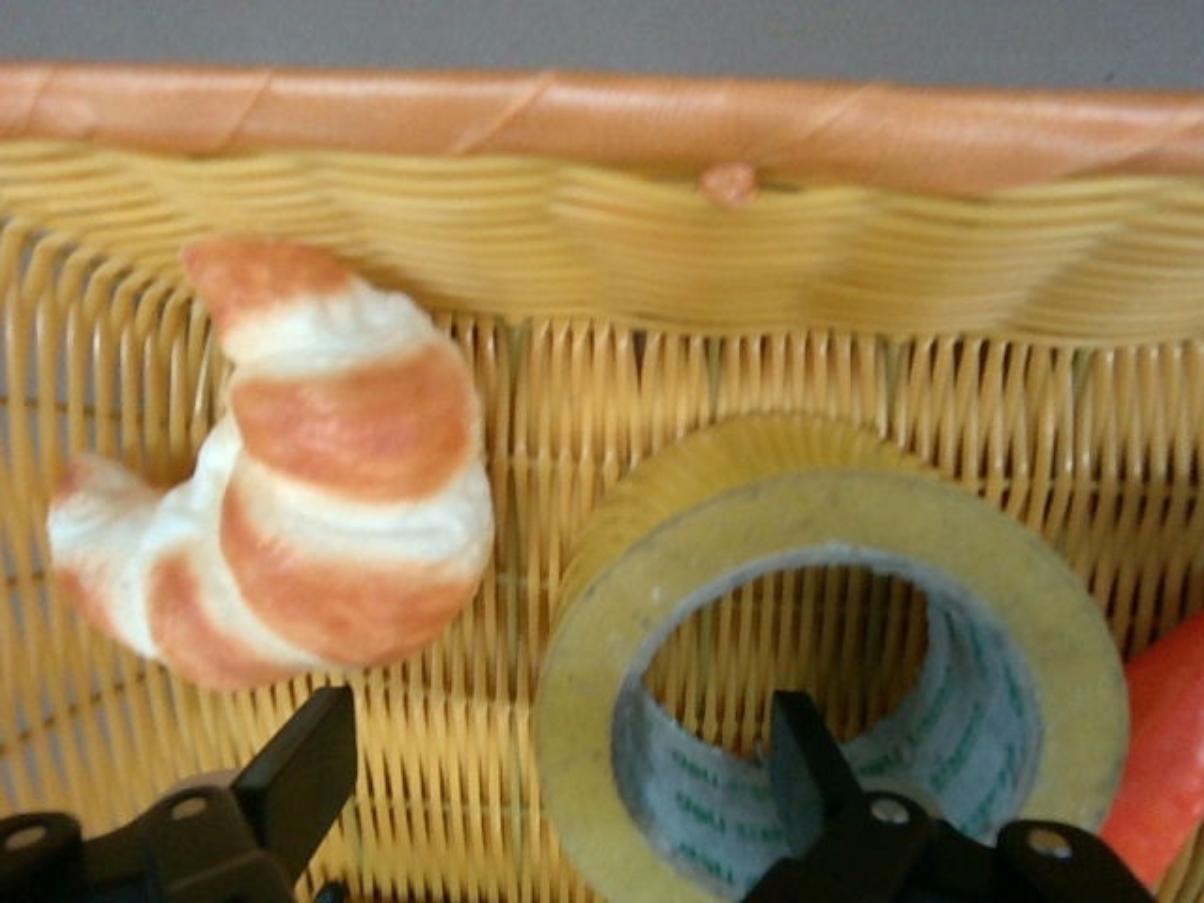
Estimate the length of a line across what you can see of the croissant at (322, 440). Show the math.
Actual span ≈ 9.1 cm
Edge pixels: (188, 678), (404, 297)
Span in pixels = √((404 − 188)² + (678 − 297)²) = 438 px
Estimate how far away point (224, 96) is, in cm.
10.6
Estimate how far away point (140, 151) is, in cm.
11.5
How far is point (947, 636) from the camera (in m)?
0.174
